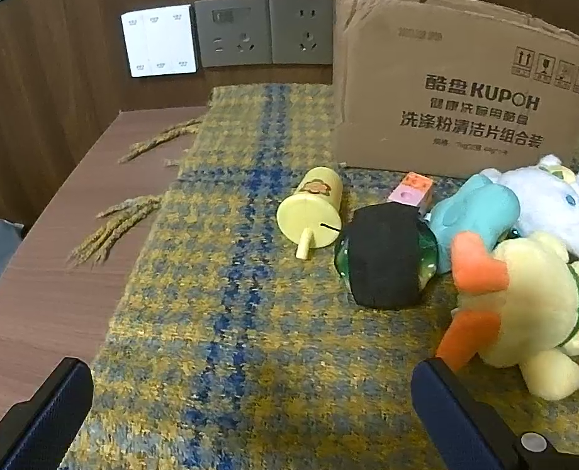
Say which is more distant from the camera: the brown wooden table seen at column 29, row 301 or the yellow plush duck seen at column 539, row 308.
In this photo, of the brown wooden table seen at column 29, row 301 and the yellow plush duck seen at column 539, row 308, the more distant one is the brown wooden table.
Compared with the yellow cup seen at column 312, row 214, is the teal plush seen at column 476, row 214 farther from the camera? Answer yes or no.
no
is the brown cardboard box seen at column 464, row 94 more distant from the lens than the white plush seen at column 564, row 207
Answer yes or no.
yes
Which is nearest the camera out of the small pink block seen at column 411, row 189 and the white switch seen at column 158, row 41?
Of the two, the small pink block seen at column 411, row 189 and the white switch seen at column 158, row 41, the one nearest the camera is the small pink block.
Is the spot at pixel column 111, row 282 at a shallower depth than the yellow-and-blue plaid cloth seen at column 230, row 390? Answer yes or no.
no
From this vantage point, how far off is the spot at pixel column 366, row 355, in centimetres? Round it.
From where the picture was taken, the spot at pixel column 366, row 355 is about 20 cm away.
